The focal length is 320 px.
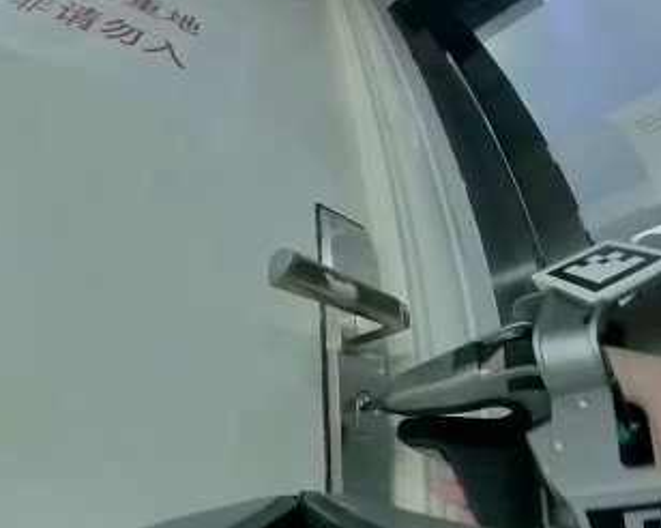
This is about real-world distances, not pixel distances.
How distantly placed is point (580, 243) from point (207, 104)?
2.180ft

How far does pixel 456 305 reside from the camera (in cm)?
36.3

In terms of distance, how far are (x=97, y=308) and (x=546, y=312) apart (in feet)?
0.777

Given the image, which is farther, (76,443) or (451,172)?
(451,172)

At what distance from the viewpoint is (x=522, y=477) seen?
133 millimetres

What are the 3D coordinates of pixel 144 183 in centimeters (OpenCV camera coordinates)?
(-12.7, -6.1, 21.0)

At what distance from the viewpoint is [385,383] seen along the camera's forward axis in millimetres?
279

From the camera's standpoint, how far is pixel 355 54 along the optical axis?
1.892 ft

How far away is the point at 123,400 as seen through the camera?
14.2cm

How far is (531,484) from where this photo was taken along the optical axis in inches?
5.08

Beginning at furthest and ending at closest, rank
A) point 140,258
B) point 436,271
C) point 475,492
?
1. point 436,271
2. point 140,258
3. point 475,492

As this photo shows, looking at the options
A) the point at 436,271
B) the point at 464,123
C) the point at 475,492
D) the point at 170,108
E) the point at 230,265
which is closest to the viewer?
the point at 475,492

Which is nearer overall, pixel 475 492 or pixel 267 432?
pixel 475 492

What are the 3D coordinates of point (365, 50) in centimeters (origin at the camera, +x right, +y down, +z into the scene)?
(7.2, -40.9, 59.7)

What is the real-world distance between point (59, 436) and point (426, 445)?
0.206 metres

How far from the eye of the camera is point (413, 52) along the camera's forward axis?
0.961 metres

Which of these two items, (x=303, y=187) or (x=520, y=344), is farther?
(x=303, y=187)

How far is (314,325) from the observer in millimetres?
263

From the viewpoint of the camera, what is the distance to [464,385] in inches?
6.65

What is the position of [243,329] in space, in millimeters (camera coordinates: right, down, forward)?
(-60, 44, 215)

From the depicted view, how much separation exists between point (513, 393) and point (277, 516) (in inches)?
5.44

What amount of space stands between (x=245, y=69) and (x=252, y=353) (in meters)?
0.324

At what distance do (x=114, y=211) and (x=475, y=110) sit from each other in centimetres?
85.8
